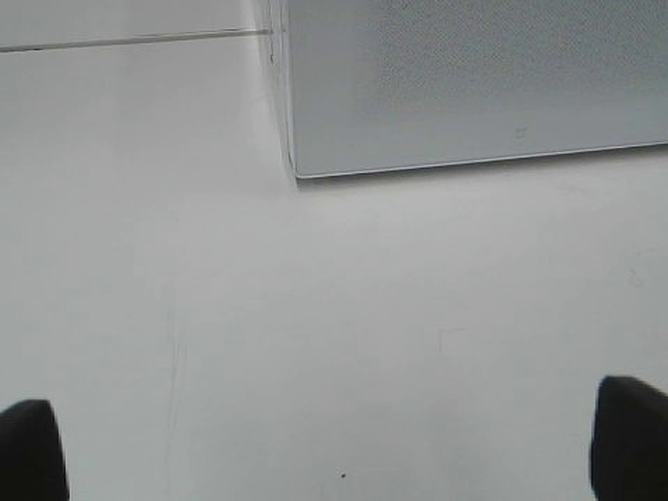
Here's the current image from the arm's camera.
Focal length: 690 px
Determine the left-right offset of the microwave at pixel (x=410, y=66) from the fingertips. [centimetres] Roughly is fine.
right by 6 cm

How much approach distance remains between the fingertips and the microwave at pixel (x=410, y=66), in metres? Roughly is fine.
0.38 m

